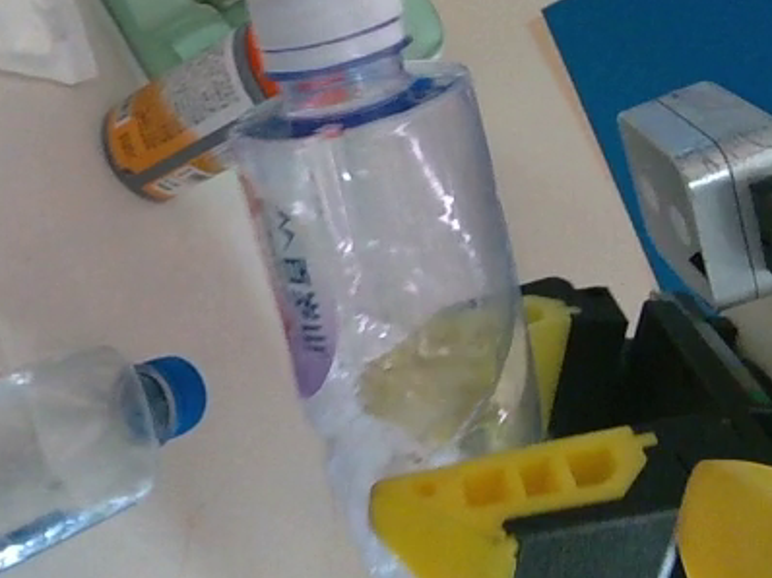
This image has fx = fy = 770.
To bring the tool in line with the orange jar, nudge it left.
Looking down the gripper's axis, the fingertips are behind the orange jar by 25 centimetres.
